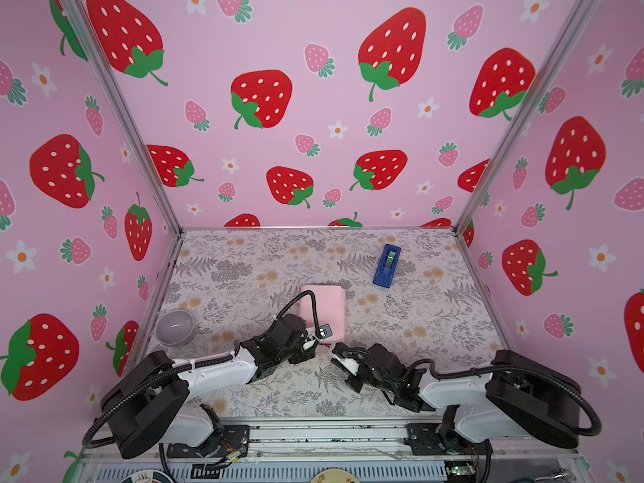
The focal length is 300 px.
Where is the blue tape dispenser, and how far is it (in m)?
(386, 266), 1.048 m
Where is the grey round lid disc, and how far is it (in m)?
(172, 328), 0.934 m
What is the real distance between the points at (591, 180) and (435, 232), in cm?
56.1
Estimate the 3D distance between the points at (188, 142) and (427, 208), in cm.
93.1
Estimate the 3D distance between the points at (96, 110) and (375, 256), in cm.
99.1
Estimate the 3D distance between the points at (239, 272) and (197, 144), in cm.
45.8
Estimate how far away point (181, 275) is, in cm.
109.2
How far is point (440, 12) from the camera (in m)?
0.734
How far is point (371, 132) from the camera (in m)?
0.970
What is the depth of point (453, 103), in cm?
90.4
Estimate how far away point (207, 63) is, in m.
0.816
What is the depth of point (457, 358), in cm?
89.7
